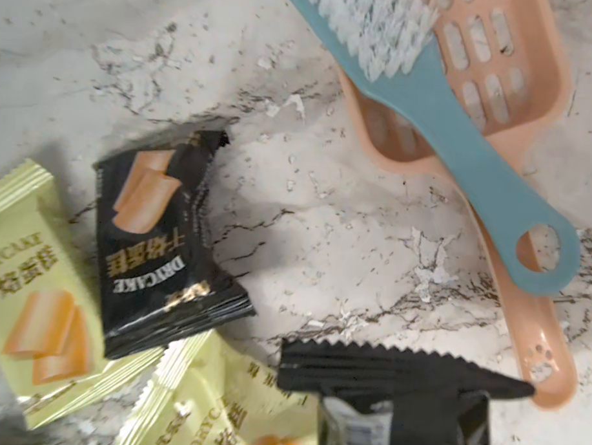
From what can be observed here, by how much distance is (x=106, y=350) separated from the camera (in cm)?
16.9

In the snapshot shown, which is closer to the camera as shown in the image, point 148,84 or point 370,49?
point 370,49

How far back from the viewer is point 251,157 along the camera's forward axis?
19.4 cm

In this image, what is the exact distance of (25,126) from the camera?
8.19 inches

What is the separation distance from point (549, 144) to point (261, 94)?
12.7 centimetres

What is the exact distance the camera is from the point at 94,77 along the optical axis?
205 millimetres

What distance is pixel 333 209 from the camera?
0.187 metres

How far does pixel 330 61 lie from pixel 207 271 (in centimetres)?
9.7

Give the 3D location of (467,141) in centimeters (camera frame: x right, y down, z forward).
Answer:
(6.4, -2.8, 15.3)

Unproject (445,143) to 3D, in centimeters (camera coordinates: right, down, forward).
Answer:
(5.6, -2.7, 15.5)

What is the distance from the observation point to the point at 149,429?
172 mm

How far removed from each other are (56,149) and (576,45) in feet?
0.740

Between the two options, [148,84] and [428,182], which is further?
[148,84]

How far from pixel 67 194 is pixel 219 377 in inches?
3.77

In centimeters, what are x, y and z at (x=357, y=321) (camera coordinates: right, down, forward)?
(2.7, 3.9, 18.2)

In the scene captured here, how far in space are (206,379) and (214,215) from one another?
0.203ft

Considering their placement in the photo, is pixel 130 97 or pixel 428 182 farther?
pixel 130 97

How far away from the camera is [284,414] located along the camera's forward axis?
0.565 feet

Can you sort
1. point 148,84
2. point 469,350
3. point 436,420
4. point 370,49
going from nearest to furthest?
1. point 436,420
2. point 370,49
3. point 469,350
4. point 148,84

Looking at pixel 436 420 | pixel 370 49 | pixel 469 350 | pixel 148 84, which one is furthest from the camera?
pixel 148 84

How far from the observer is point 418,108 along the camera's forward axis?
156mm

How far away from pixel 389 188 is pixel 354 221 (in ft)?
0.066

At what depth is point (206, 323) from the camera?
16.7 cm
